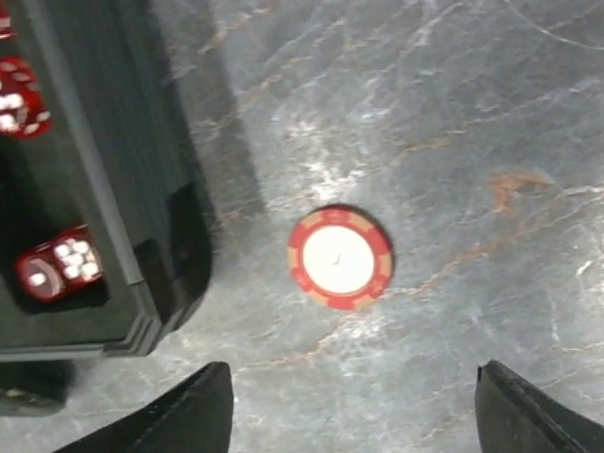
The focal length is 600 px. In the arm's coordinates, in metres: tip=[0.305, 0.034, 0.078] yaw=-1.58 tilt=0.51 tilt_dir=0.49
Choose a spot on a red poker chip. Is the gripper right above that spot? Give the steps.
Red poker chip: at (339, 245)
Where the gripper would land: (408, 265)
Gap right in the picture ≈ -0.025 m
Gap up in the picture ≈ 0.006 m
Picture right, in the arm's axes = (cos(yaw), sin(yaw)) = (cos(-1.58), sin(-1.58)) = (-0.009, -1.000)
Picture up, in the arm's axes = (-sin(yaw), cos(yaw)) = (1.000, -0.009)
Move = gap right * picture right + gap up * picture up = -0.025 * (-0.009, -1.000) + 0.006 * (1.000, -0.009) = (0.006, 0.025) m
New position = tip + move = (0.305, 0.034) + (0.006, 0.025) = (0.311, 0.059) m
Distance to move = sqrt(0.006^2 + 0.025^2) = 0.026 m
Lined up (within 0.02 m)? 0.026 >= 0.02, so no
